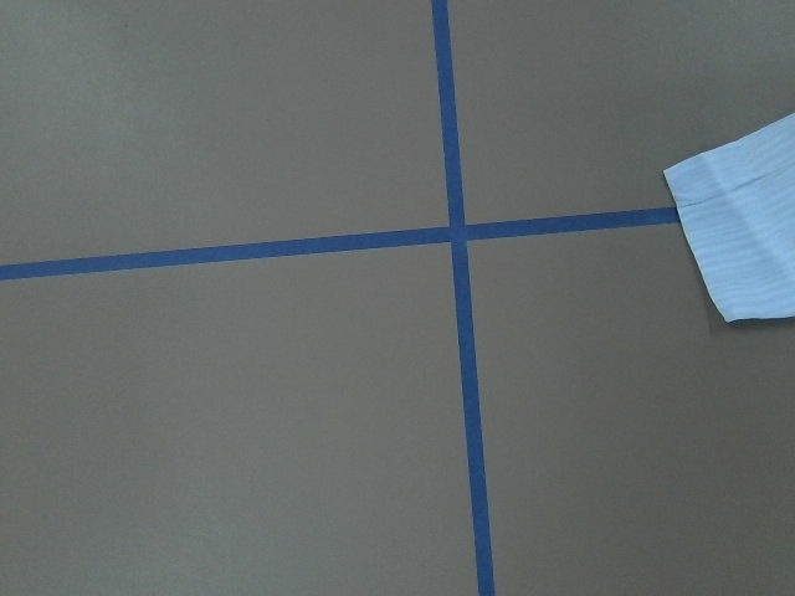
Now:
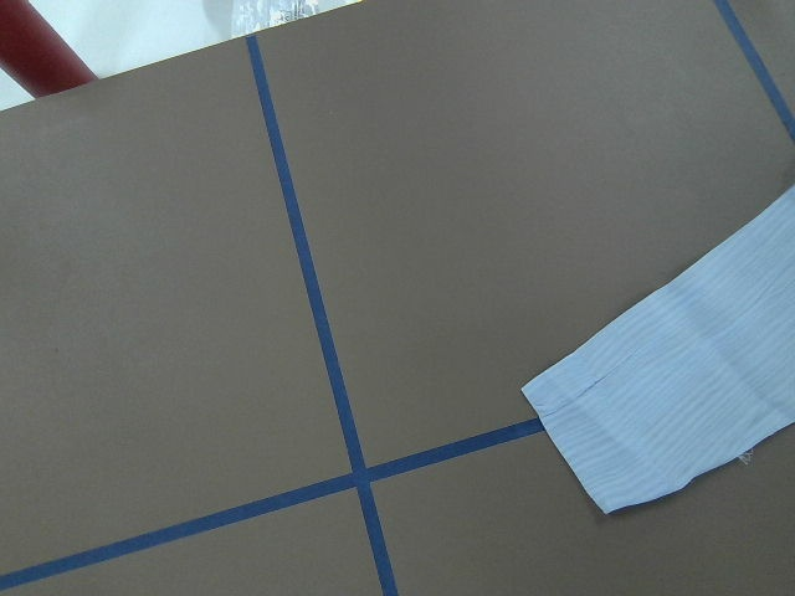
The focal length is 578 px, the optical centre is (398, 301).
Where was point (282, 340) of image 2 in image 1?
[393, 63]
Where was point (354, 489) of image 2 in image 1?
[448, 244]
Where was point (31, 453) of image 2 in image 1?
[94, 140]
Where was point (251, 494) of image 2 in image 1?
[333, 228]
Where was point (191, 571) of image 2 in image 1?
[258, 295]
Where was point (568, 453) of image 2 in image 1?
[700, 251]
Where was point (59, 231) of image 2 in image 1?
out of view
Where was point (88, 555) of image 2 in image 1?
[149, 258]
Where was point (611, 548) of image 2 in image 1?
[721, 359]
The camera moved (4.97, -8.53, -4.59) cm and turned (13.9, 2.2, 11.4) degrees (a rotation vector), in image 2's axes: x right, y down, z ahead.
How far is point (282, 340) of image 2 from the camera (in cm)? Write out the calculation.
In image 1: (393, 63)
Lens distortion: small
With the camera's turn undone = (393, 63) rotated by (-13.9, -2.2, -11.4) degrees = (341, 221)
Shift in y = 221 - 340 = -119 px
Pixels from centre = 221 - 301 = -80 px
Depth = (focal length * move down - pixels from centre * move ahead) / shift = (578 * (-8.53) - (-80) * (-4.59)) / (-119) = (-4930.34 - 367.2) / (-119) = -5297.54 / (-119) = 44.5 cm
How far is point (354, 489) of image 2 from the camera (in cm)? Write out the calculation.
In image 1: (448, 244)
Lens distortion: small
With the camera's turn undone = (448, 244) rotated by (-13.9, -2.2, -11.4) degrees = (428, 377)
Shift in y = 377 - 489 = -112 px
Pixels from centre = 377 - 301 = 76 px
Depth = (focal length * move down - pixels from centre * move ahead) / shift = (578 * (-8.53) - 76 * (-4.59)) / (-112) = (-4930.34 - (-348.84)) / (-112) = -4581.5 / (-112) = 40.9 cm
